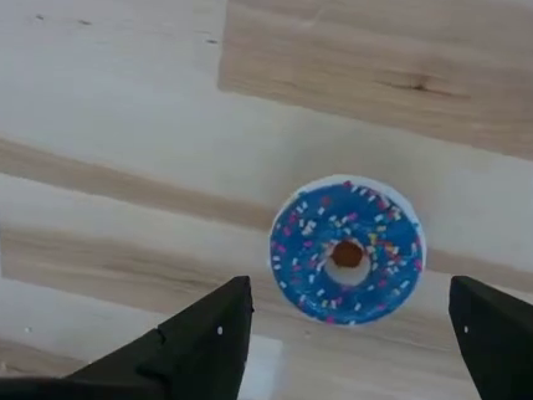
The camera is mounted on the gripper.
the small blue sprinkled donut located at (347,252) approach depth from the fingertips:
15 mm
